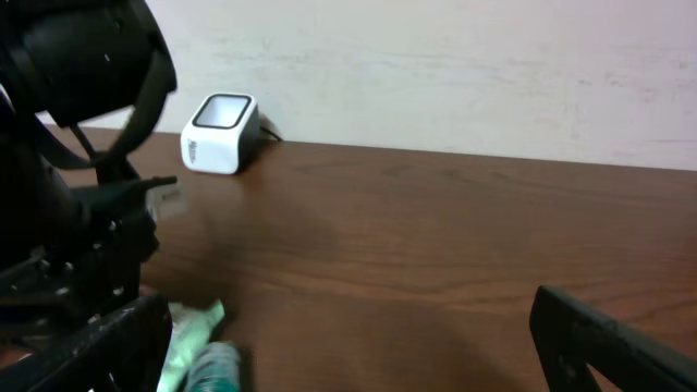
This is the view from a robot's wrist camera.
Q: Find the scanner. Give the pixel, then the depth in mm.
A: [218, 133], 484 mm
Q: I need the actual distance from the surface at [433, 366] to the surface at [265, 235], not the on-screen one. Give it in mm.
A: They're about 217 mm apart.
